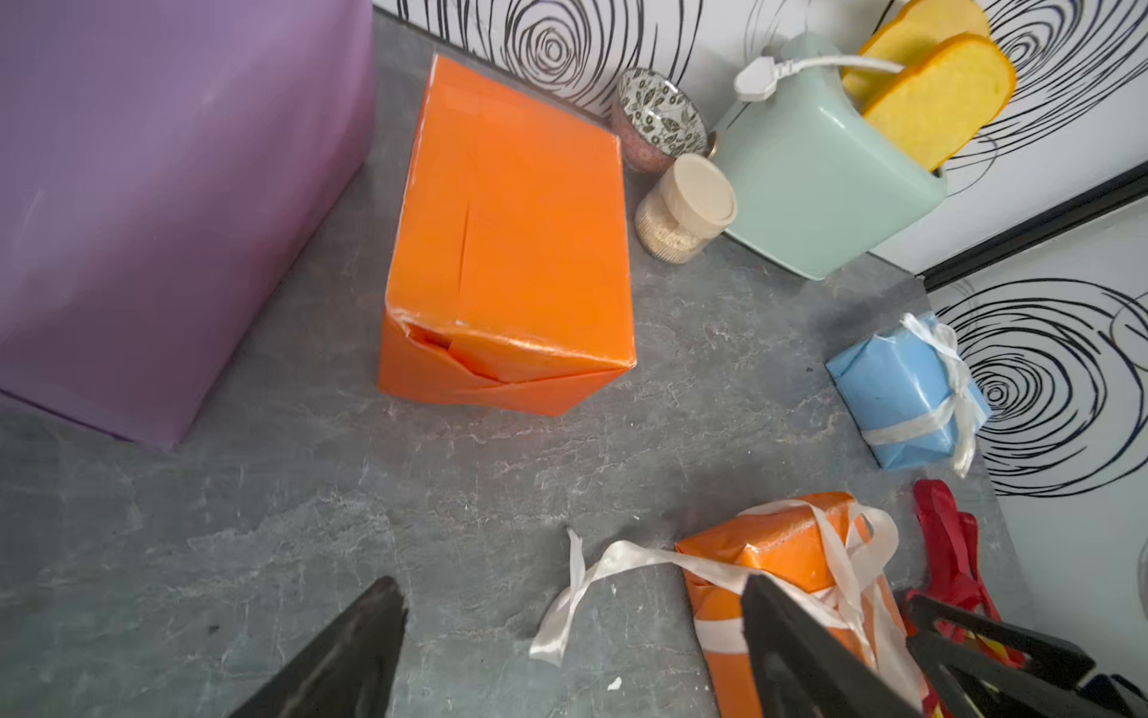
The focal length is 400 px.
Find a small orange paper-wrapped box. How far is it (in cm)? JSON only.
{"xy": [508, 315], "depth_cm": 21.1}
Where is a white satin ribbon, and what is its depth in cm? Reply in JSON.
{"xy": [962, 407], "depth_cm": 42.7}
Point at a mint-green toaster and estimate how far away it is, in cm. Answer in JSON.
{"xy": [831, 190], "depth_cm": 41.1}
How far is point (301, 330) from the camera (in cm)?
26.7
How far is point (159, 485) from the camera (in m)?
0.213
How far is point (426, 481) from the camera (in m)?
0.268
